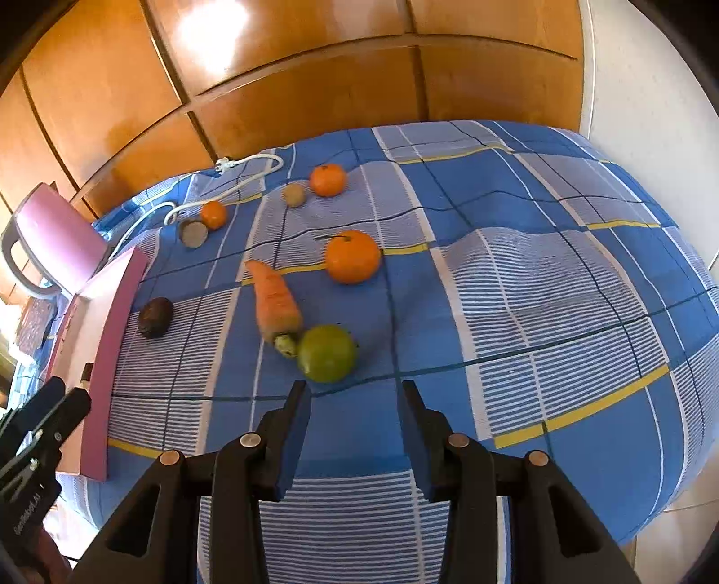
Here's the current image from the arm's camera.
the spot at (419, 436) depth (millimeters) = 81
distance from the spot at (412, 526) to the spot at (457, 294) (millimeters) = 136
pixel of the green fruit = (327, 354)
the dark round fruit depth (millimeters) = 206
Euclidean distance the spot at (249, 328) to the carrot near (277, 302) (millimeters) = 42
